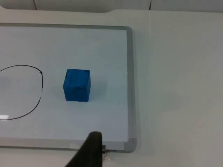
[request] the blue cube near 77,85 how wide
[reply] 0.058 metres
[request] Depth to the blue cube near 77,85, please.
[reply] 0.427 metres
